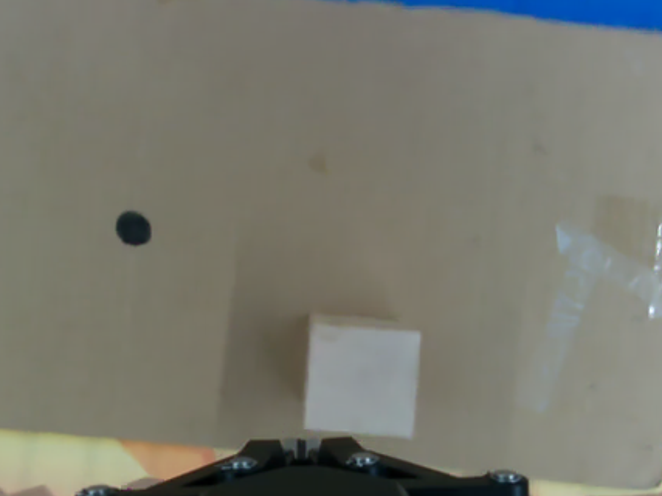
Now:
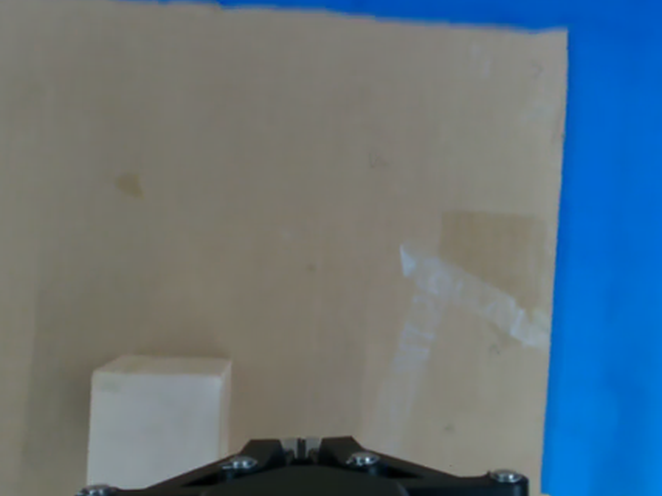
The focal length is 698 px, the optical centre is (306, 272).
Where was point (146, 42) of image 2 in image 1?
[336, 37]
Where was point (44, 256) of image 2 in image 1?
[242, 225]
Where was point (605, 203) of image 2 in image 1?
out of view
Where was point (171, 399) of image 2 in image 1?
[378, 351]
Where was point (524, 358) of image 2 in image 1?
[661, 328]
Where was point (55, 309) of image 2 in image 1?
[251, 272]
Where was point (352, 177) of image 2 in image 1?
[515, 162]
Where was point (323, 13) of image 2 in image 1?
[494, 13]
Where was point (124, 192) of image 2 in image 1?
[313, 171]
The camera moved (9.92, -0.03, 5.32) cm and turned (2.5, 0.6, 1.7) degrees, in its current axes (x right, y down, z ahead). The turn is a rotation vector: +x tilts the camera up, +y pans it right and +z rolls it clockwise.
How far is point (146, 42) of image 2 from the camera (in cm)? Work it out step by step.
In image 1: (336, 37)
Lens distortion: small
Without the rotation = (336, 37) rotated by (-2.5, -0.6, -1.7) degrees = (322, 70)
Shift in x = 322 - 146 = 176 px
Pixels from centre = 322 - 306 = 16 px
Depth = (focal length × move right - pixels from centre × move ahead) / shift = (698 × 9.92 - 16 × 5.32) / 176 = (6924.16 - 85.12) / 176 = 6839.04 / 176 = 38.9 cm
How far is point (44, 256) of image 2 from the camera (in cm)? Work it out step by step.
In image 1: (242, 225)
Lens distortion: small
Without the rotation = (242, 225) rotated by (-2.5, -0.6, -1.7) degrees = (234, 258)
Shift in x = 234 - 44 = 190 px
Pixels from centre = 234 - 306 = -72 px
Depth = (focal length × move right - pixels from centre × move ahead) / shift = (698 × 9.92 - (-72) × 5.32) / 190 = (6924.16 - (-383.04)) / 190 = 7307.2 / 190 = 38.5 cm
